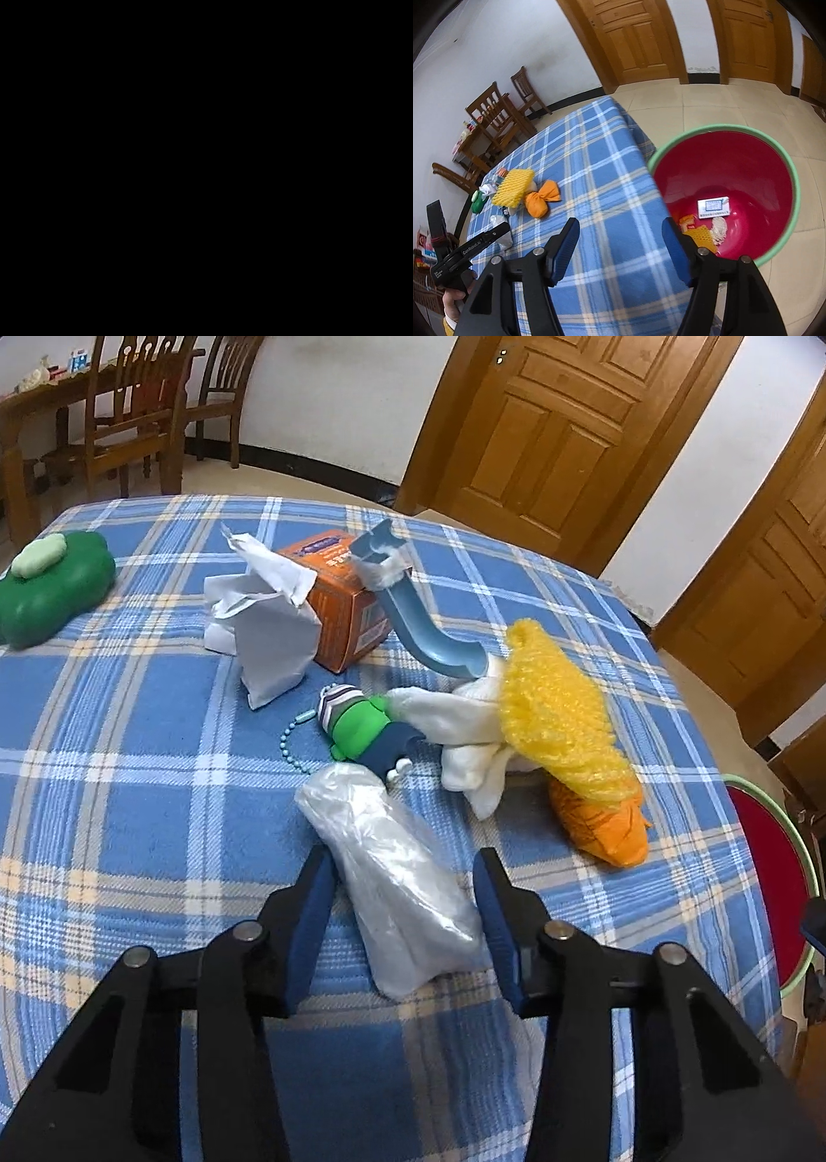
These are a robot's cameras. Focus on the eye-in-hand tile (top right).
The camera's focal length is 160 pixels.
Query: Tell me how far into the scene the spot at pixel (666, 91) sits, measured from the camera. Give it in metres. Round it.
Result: 1.35 metres
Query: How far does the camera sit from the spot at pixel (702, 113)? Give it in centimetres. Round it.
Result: 102 centimetres
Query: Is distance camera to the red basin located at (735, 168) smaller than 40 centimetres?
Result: yes
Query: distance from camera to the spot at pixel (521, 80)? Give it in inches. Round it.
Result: 65 inches
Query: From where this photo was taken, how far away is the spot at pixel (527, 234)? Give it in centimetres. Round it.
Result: 21 centimetres
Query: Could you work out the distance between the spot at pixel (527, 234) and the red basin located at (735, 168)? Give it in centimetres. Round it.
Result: 42 centimetres
